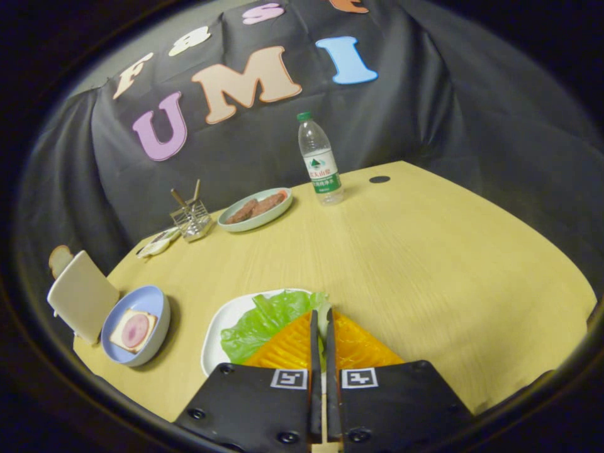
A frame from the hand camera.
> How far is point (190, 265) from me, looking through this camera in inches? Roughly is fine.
17 inches
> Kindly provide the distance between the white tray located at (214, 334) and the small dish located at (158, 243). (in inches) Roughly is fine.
24 inches
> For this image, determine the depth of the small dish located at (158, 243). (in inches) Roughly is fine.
25 inches
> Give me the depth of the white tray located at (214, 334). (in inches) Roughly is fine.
8 inches
